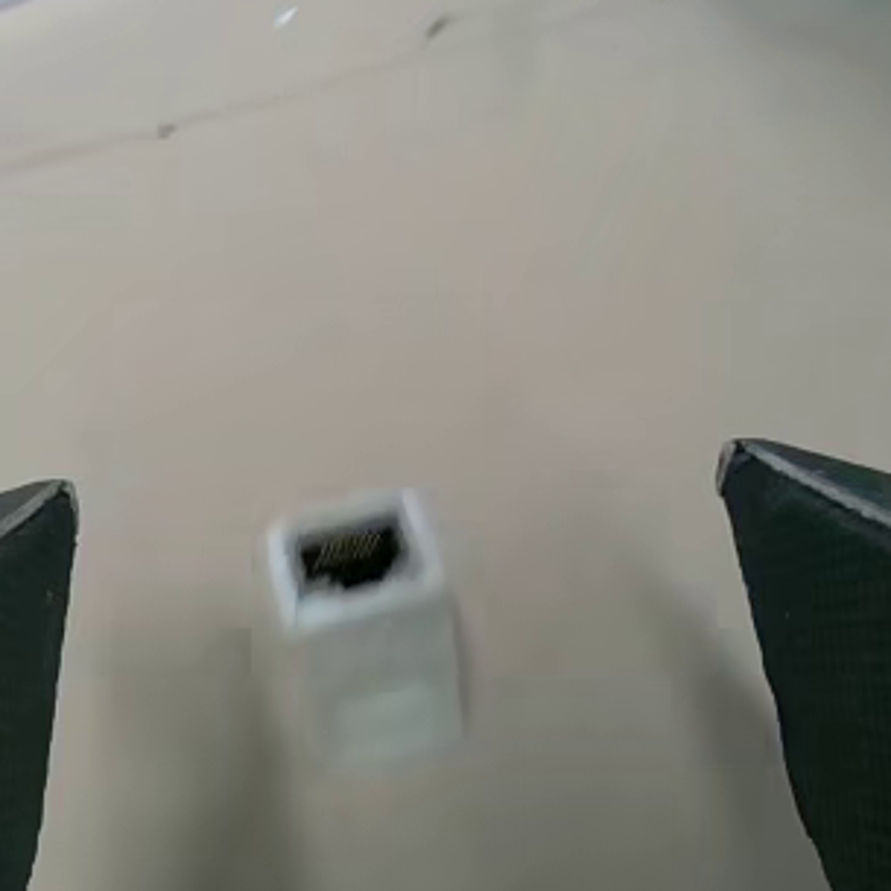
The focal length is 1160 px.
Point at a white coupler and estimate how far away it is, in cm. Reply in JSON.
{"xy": [363, 620], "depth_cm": 12.1}
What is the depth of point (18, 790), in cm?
8.1
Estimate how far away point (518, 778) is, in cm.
12.5
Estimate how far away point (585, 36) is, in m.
0.266
